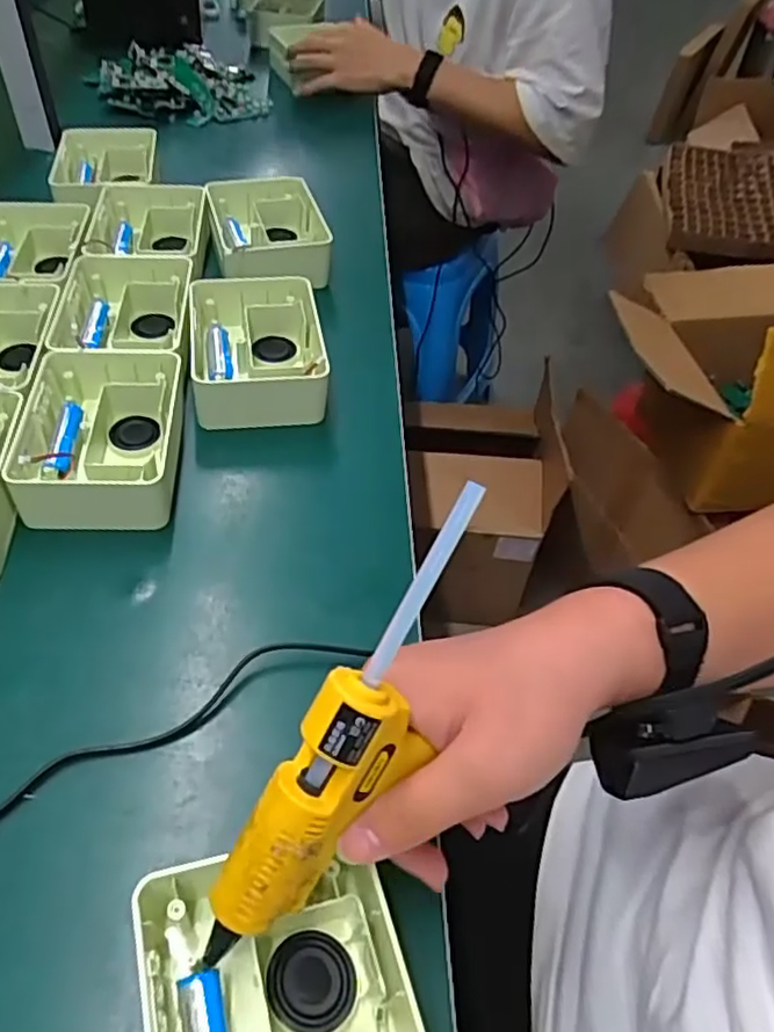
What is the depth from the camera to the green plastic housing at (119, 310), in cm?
61.8
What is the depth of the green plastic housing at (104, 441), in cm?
52.6
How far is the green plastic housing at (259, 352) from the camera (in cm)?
60.0
